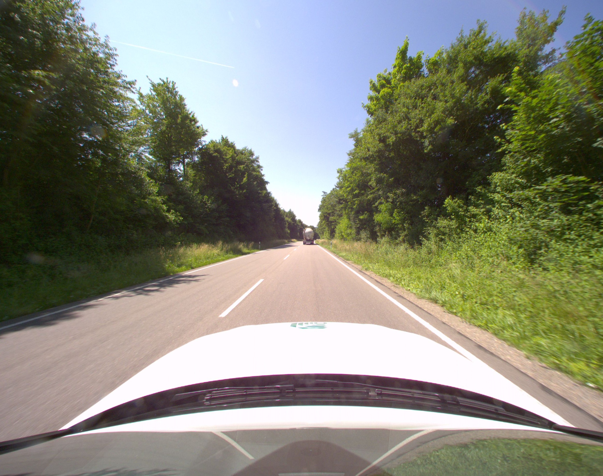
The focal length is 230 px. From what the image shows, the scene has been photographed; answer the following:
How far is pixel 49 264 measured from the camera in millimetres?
9177

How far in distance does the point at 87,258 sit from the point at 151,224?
6.44 m

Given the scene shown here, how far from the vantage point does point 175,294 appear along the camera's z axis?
20.5ft

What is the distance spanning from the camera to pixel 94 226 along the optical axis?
46.6 ft

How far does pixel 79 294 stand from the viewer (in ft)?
21.0

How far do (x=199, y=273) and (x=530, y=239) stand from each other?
40.0 ft

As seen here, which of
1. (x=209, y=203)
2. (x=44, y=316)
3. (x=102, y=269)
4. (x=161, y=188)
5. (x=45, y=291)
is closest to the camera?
(x=44, y=316)

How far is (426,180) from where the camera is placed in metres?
12.4

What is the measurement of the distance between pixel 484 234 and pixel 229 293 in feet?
32.6

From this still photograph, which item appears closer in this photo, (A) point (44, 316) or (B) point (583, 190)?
(A) point (44, 316)

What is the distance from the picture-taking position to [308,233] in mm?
51065

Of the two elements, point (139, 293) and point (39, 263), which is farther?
point (39, 263)

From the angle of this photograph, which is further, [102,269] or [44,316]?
[102,269]

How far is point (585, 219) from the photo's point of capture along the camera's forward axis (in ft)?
20.3

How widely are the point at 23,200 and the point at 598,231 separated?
736 inches

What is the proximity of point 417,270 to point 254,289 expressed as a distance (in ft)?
21.2

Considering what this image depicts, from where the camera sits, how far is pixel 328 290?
6490mm

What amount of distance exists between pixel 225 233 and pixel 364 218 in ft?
61.6

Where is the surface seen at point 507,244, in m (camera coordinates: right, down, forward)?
(6.71, 0.25, 7.52)

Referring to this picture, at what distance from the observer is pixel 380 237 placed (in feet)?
73.0

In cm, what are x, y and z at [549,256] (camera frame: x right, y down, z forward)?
(602, 47, 558)

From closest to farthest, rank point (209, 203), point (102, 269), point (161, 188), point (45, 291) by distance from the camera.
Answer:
1. point (45, 291)
2. point (102, 269)
3. point (161, 188)
4. point (209, 203)

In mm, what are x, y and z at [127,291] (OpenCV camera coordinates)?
(-5368, 1627, 6788)
